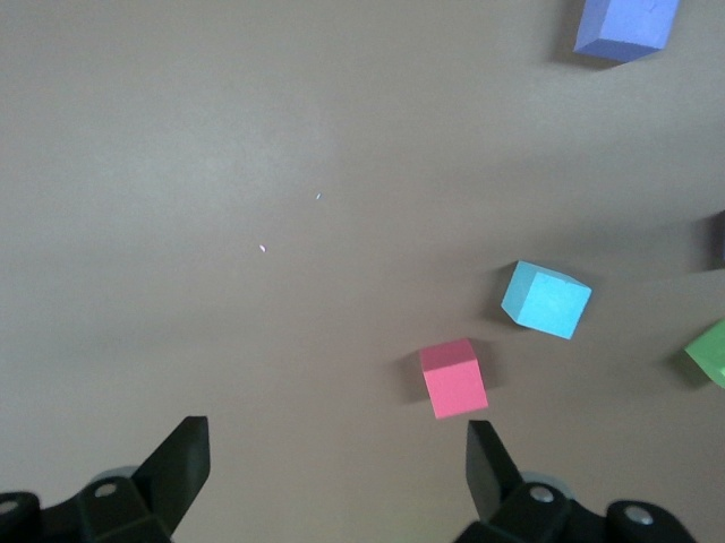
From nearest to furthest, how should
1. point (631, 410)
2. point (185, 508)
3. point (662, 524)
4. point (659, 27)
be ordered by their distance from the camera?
point (662, 524) < point (185, 508) < point (659, 27) < point (631, 410)

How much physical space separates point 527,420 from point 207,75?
1.814 ft

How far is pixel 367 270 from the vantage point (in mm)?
513

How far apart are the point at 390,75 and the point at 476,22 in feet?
0.327

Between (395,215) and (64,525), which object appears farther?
(395,215)

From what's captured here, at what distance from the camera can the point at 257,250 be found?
511 millimetres

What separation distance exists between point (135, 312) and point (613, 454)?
63.3 centimetres

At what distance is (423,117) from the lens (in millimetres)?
467

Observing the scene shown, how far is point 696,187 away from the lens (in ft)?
1.563

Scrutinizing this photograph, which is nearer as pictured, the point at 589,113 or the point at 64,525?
the point at 64,525

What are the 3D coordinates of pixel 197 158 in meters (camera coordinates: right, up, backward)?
(-0.187, 0.131, -0.486)

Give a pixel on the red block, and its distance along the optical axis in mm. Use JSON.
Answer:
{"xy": [454, 378], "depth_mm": 481}

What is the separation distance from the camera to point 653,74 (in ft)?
1.471

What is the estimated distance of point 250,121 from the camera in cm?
47.3

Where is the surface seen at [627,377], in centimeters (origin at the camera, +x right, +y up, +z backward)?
(32.2, -12.5, -53.7)

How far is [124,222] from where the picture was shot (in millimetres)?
507

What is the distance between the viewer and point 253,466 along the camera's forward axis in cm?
58.8

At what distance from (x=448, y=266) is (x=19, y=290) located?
1.708 ft
